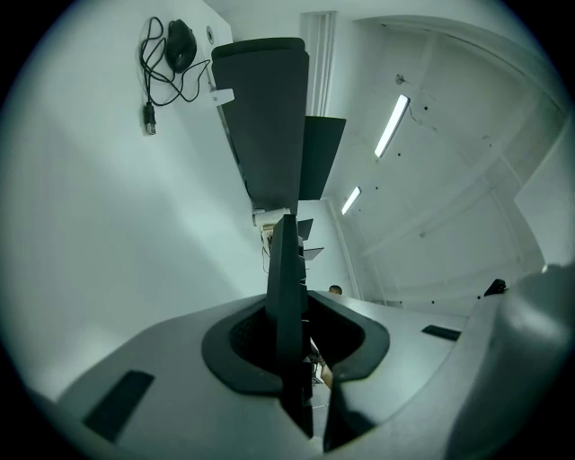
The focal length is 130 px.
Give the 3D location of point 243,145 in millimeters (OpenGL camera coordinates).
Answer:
(-160, 278, -409)

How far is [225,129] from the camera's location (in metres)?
0.37

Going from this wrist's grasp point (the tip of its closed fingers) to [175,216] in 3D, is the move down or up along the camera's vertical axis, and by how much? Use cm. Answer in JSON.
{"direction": "up", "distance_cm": 6.8}

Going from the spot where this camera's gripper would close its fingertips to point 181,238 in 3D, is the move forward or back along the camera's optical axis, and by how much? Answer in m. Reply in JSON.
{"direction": "forward", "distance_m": 0.052}

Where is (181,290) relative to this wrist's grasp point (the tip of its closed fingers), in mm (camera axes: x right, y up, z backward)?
(-152, -32, -33)

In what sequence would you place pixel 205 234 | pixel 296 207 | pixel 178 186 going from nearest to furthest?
pixel 178 186 < pixel 205 234 < pixel 296 207

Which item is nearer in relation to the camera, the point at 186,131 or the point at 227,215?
the point at 186,131

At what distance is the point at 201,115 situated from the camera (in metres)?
0.21

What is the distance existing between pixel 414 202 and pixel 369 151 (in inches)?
65.87

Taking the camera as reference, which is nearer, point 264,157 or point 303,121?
point 303,121

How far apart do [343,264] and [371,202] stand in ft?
7.30

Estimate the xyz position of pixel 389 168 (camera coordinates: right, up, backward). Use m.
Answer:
(2.268, 1.331, -2.569)

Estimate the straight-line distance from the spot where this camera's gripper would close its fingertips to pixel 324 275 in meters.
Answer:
4.50

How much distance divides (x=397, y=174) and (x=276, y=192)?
3.11 metres

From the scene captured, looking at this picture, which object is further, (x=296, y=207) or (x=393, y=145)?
(x=393, y=145)

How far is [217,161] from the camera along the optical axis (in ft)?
1.01

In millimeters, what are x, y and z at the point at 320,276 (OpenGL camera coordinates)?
(967, -1601, -4167)

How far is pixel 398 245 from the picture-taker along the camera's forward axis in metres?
2.72

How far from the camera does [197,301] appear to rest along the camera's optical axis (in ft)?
0.56

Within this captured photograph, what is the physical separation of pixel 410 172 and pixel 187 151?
3.32 m

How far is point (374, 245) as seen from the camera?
141.39 inches

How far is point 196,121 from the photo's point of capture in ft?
0.64

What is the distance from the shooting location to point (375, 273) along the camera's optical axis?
361.1 cm

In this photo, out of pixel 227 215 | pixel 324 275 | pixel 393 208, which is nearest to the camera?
pixel 227 215

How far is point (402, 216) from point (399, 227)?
27.3 cm

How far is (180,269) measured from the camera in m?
0.15

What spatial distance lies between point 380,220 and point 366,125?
246.7 cm
